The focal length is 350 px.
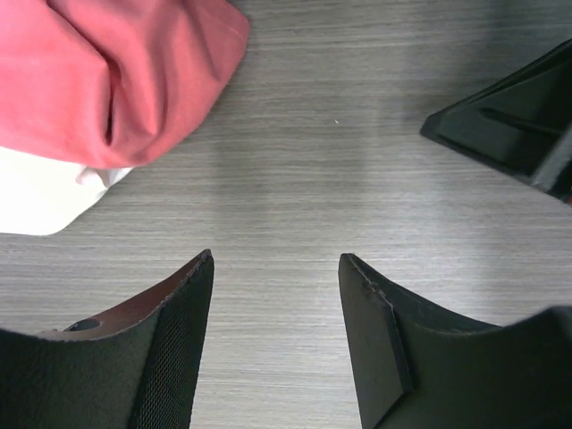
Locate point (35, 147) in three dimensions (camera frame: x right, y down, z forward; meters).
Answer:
(-0.154, -0.042, 0.212)

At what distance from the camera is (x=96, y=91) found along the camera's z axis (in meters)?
0.196

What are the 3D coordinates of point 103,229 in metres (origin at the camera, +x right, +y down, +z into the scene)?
(-0.150, 0.010, 0.284)

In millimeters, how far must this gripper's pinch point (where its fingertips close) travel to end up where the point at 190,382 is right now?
58

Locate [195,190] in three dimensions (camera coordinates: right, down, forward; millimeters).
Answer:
(-72, -20, 274)

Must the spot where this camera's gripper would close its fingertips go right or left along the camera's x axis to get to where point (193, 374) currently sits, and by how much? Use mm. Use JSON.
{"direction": "left", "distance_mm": 28}

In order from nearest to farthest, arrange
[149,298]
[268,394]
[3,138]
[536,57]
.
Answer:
[149,298] < [3,138] < [536,57] < [268,394]

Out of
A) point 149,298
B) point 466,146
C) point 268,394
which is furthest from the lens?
point 268,394

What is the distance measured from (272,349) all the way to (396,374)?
222 mm

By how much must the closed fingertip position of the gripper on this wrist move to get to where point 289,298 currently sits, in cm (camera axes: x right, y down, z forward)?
(0.5, 4.7, 13.0)

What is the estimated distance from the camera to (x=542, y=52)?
243 millimetres

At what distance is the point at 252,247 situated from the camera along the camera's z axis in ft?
0.907

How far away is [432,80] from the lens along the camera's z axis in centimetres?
25.1

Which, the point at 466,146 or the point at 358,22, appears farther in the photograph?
the point at 358,22

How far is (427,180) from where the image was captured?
26.0 cm

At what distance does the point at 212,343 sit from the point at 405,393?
0.792ft

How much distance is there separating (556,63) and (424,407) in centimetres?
16.6

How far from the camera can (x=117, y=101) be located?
0.200m

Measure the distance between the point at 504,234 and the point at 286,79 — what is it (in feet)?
0.656

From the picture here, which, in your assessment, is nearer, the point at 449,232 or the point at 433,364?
the point at 433,364

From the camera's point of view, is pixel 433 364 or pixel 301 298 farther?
pixel 301 298

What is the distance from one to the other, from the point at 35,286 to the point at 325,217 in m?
0.252

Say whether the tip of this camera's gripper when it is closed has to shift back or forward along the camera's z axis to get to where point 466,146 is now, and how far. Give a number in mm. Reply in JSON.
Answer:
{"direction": "forward", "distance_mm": 39}

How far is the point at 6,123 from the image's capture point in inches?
8.14

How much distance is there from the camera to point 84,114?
0.658ft

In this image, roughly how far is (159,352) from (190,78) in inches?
6.79

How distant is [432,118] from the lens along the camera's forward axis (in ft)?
0.669
